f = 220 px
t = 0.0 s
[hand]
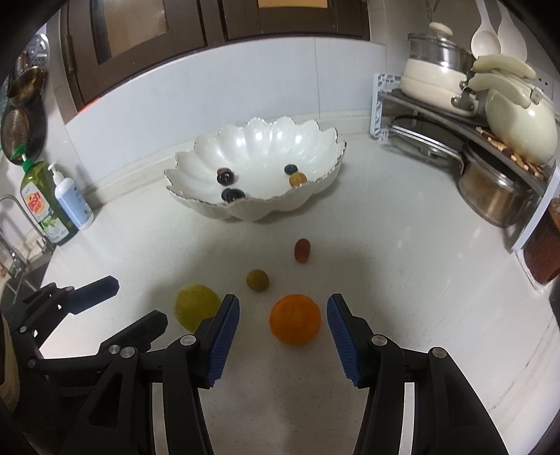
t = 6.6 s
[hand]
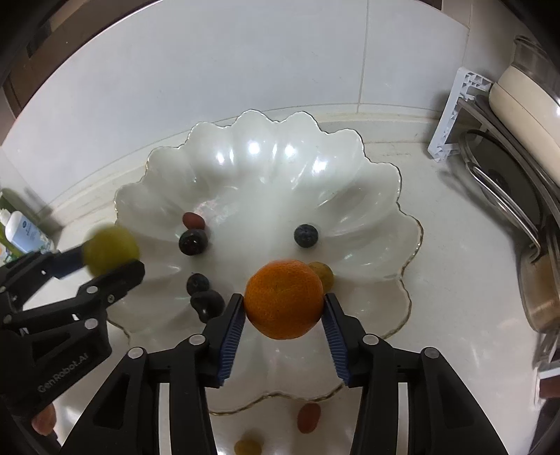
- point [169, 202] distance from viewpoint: 226 mm
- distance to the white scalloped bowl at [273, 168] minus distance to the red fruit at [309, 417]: 116 mm
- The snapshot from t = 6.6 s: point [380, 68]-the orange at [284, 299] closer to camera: the orange at [284, 299]
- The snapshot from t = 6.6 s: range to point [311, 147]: 220 mm
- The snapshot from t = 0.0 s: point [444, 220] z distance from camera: 262 mm
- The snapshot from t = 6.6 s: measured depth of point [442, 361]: 56 mm
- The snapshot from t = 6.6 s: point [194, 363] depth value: 61 mm
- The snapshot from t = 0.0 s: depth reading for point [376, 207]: 292 mm
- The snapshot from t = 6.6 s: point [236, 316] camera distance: 96 mm
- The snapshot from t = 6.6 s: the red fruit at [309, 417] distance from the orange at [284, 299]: 117 mm
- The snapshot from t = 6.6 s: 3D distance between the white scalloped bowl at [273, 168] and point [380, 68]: 203 mm
